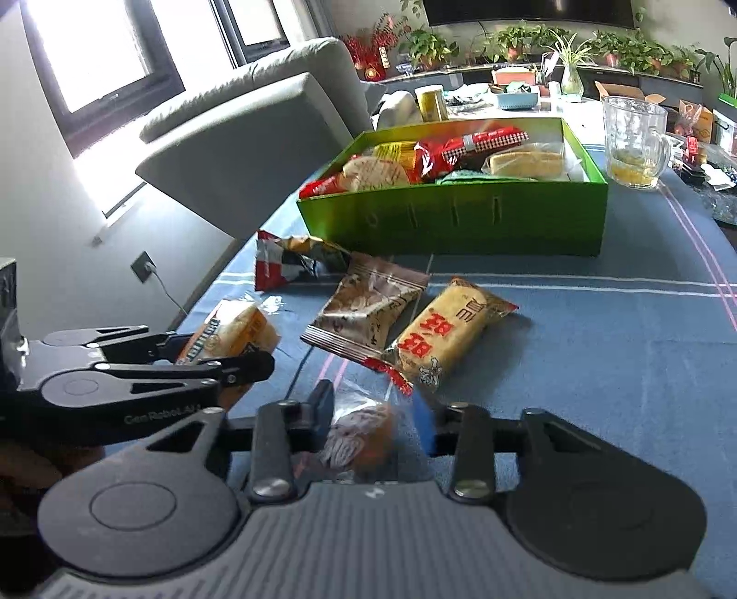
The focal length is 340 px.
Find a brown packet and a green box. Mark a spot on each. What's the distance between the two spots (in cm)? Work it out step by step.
Brown packet: at (351, 325), depth ≈ 24.4 cm
Green box: at (472, 217), depth ≈ 26.3 cm
Gap in the image plane ≈ 12.9 cm
Depth gap = 26.3 - 24.4 = 1.9 cm
Straight-line distance = sqrt(gap in the image plane^2 + depth gap^2) = sqrt(12.9^2 + 1.9^2) = 13.0 cm
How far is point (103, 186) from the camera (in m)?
0.897
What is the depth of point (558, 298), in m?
0.227
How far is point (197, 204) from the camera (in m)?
0.848
